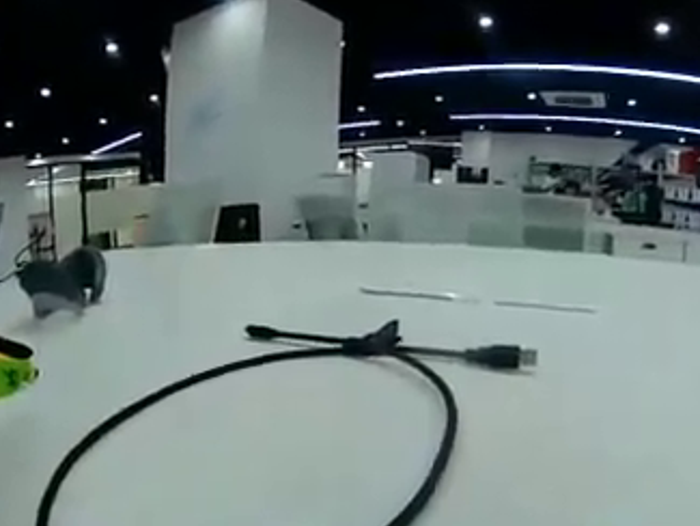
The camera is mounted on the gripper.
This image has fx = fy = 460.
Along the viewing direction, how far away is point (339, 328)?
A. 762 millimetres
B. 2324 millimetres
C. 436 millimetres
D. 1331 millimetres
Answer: C.
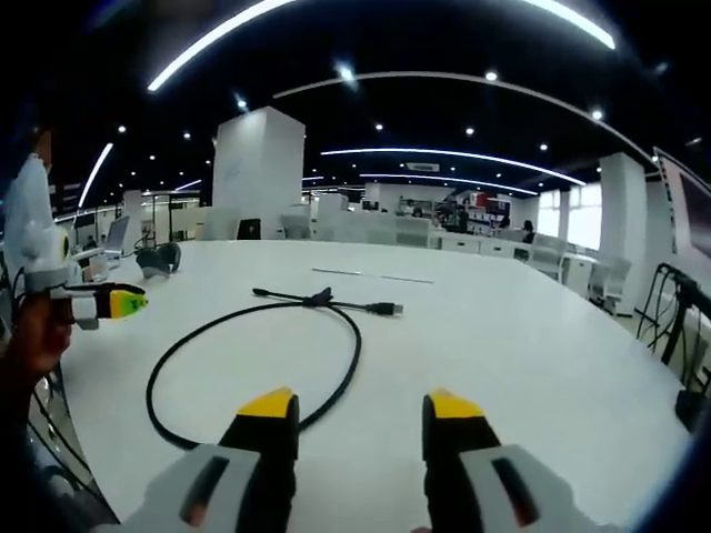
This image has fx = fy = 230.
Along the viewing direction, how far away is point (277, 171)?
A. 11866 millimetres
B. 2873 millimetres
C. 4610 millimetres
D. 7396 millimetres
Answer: B.
